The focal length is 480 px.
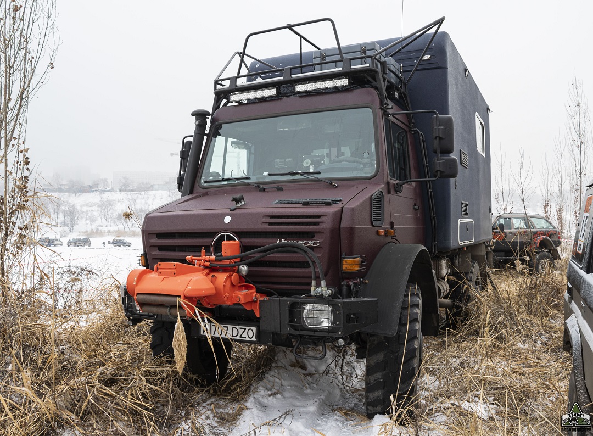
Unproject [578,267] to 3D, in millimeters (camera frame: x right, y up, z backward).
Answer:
(1684, -296, -2885)

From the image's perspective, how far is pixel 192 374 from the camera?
14.5 feet

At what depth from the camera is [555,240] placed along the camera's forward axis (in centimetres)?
1262

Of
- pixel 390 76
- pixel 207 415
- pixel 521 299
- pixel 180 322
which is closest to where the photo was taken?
pixel 180 322

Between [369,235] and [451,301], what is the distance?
339 centimetres

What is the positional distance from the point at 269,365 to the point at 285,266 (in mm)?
1718

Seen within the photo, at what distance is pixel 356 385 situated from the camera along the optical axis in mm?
4520

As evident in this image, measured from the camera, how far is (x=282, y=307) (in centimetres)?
323

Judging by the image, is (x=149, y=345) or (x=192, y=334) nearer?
(x=192, y=334)

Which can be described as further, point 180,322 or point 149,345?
point 149,345

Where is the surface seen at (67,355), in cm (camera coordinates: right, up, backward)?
(-207, -124, -438)

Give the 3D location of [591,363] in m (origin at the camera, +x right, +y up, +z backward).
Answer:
(1.33, -0.66, -2.18)

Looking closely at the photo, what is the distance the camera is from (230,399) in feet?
13.8

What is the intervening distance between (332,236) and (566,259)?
27.6 ft

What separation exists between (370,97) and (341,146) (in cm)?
50

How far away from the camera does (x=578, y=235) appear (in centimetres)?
318

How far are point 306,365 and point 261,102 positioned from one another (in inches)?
106

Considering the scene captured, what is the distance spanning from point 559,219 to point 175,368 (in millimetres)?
12019

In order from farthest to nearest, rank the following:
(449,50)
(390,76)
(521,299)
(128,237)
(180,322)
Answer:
1. (128,237)
2. (521,299)
3. (449,50)
4. (390,76)
5. (180,322)

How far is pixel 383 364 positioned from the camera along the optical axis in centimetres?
354

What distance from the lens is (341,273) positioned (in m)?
3.48

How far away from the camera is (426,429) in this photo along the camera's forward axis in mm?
3357

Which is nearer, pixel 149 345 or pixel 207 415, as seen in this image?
pixel 207 415
